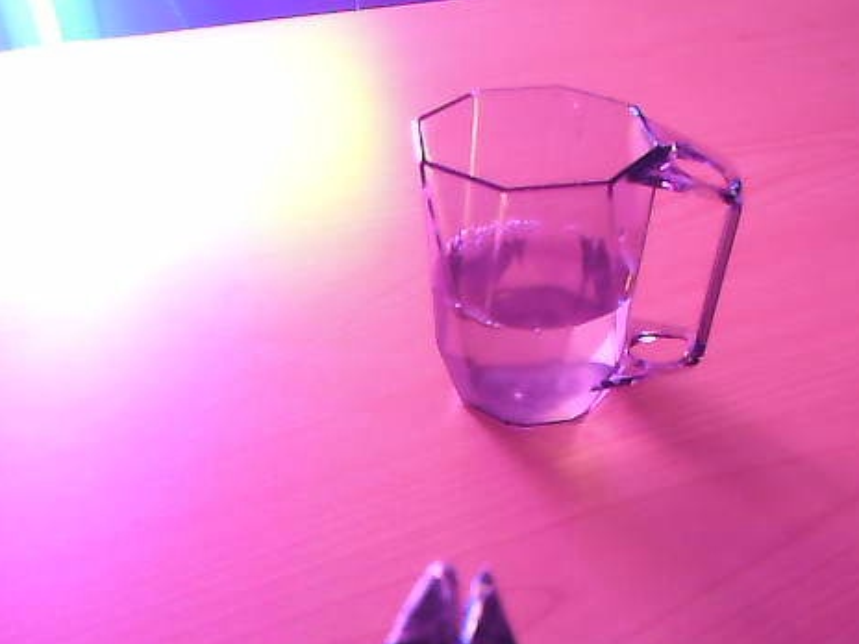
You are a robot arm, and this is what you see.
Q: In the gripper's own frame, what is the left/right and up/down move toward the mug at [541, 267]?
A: Right: 0.6 cm, then down: 4.9 cm.
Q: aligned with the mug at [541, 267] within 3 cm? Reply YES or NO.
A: NO.
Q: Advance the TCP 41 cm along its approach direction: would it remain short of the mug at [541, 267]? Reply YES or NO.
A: NO.
